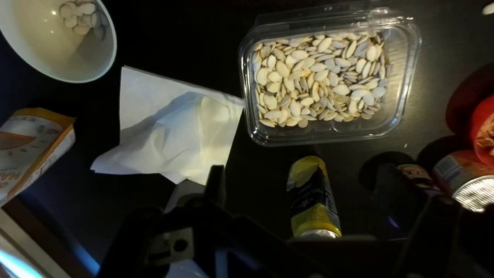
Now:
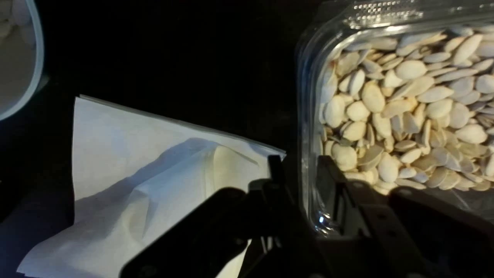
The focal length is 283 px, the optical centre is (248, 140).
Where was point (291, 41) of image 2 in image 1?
[244, 35]
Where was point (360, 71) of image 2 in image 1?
[271, 55]
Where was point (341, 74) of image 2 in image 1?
[263, 57]
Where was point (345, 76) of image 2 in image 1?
[265, 58]
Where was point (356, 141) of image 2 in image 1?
[276, 93]
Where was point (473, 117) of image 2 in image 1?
[342, 80]
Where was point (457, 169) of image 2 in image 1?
[334, 109]
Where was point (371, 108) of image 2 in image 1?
[282, 75]
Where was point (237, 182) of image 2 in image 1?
[216, 118]
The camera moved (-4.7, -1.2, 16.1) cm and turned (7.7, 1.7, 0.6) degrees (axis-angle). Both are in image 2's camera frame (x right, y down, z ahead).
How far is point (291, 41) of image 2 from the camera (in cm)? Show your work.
Match in image 1: (244, 35)
Lens distortion: small
Without the rotation = (244, 35) rotated by (-7.7, -1.7, -0.6) degrees = (235, 76)
Parallax in x = 235 − 291 = -56 px
Pixels from centre = 235 − 248 = -13 px
Depth = (focal length × move right − pixels from centre × move ahead) / parallax = (283 × (-4.7) − (-13) × 16.1) / (-56) = (-1330.1 − (-209.3)) / (-56) = -1120.8 / (-56) = 20.0 cm
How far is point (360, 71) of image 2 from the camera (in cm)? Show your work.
Match in image 1: (271, 55)
Lens distortion: small
Without the rotation = (271, 55) rotated by (-7.7, -1.7, -0.6) degrees = (261, 95)
Parallax in x = 261 − 360 = -99 px
Pixels from centre = 261 − 248 = 13 px
Depth = (focal length × move right − pixels from centre × move ahead) / parallax = (283 × (-4.7) − 13 × 16.1) / (-99) = (-1330.1 − 209.3) / (-99) = -1539.4 / (-99) = 15.5 cm
